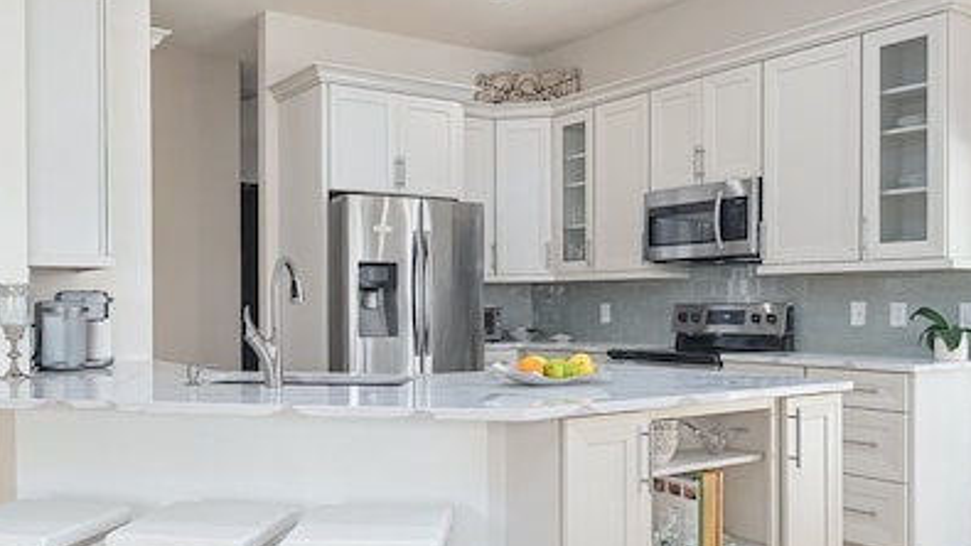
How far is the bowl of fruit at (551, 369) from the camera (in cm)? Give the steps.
Edges: (488, 369), (600, 368)
Actual size ≈ 32.7 cm
Apparent size = √((600 − 488)² + (369 − 368)²) = 112 px
Focal length ≈ 910 px
Depth = focal length × actual size ÷ apparent size = 910 × 32.7 ÷ 112 = 265.7 cm
